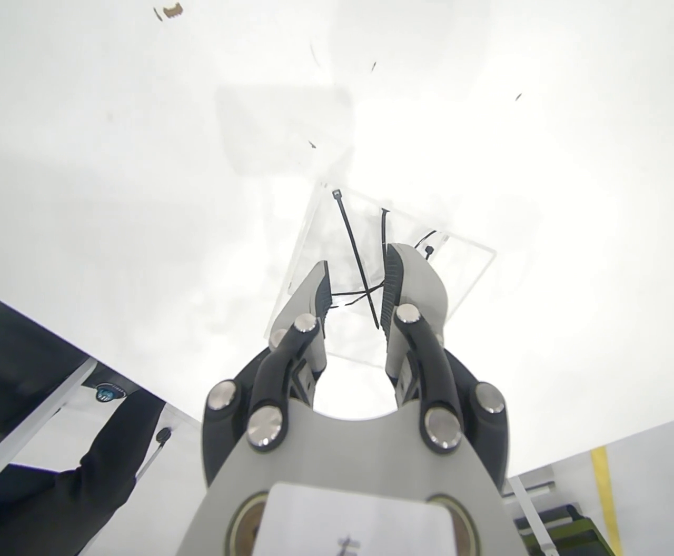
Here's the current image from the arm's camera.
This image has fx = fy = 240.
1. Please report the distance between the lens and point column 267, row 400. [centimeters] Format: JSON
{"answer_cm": 6.1}
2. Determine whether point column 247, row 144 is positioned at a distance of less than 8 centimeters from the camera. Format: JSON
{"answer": false}
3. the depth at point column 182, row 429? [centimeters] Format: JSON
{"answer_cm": 126.0}
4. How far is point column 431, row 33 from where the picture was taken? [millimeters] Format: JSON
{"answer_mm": 111}
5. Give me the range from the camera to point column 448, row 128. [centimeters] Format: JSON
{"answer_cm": 12.8}
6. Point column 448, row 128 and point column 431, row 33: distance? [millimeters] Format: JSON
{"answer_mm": 41}
